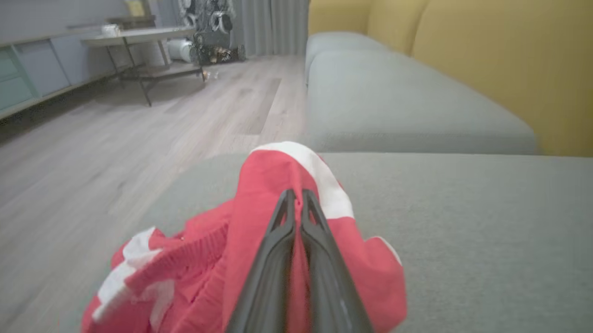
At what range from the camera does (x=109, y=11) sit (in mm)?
2160

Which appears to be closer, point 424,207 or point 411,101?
point 424,207

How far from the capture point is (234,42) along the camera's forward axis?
3.10 metres

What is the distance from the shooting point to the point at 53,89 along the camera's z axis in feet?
4.80

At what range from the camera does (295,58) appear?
308.6cm

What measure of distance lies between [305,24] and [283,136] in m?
2.66

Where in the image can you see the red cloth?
[259, 194]

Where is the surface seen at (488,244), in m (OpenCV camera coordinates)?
(0.189, 0.067, 0.214)

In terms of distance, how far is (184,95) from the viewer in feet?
5.97

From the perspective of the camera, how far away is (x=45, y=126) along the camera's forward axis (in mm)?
1392

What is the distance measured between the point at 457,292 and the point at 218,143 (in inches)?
46.25

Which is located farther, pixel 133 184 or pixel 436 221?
pixel 133 184

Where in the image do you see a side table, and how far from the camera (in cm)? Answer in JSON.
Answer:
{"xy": [139, 37], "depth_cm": 142.6}

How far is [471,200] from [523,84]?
2.080 ft

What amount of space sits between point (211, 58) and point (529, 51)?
9.688 feet

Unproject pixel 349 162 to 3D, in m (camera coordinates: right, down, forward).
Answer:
(0.083, -0.022, 0.350)

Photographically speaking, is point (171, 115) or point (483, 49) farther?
point (171, 115)

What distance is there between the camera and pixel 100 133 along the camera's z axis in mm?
1296

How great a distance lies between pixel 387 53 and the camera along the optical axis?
1170mm
